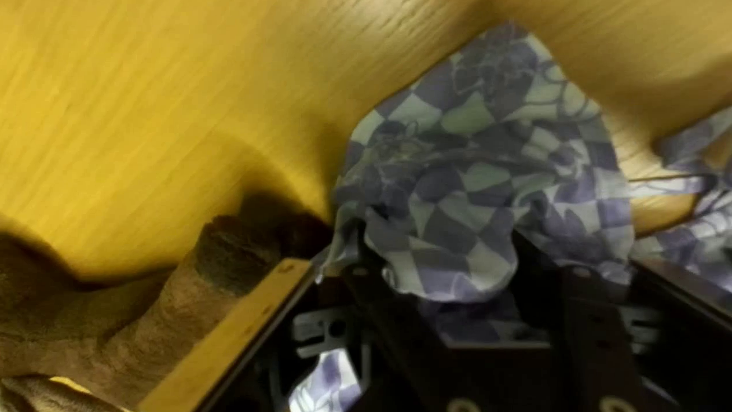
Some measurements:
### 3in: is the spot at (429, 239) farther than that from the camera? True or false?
true

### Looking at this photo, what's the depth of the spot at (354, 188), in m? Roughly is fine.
0.14m

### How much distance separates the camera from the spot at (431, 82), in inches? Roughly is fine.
5in

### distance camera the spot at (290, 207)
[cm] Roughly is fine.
18cm

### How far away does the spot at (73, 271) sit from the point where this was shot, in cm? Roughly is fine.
22cm

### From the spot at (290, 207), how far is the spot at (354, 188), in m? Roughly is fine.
0.04m

